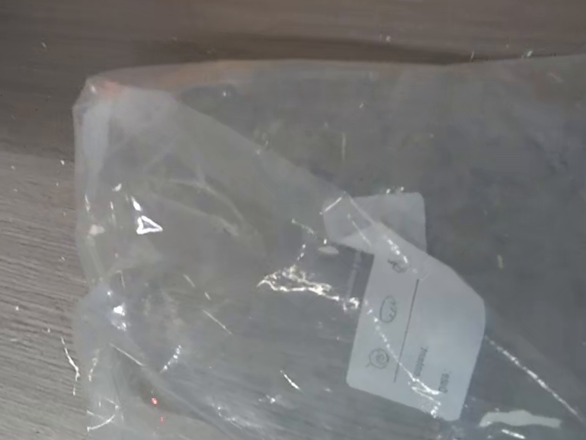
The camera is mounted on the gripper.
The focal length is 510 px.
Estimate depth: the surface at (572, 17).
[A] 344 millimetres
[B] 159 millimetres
A
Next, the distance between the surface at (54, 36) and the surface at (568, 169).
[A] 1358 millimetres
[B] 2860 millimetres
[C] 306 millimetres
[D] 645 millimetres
C
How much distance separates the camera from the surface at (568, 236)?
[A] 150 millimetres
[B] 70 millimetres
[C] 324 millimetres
C
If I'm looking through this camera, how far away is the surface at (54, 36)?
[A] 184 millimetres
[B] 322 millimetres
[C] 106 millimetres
B
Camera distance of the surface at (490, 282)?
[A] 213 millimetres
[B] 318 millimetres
B
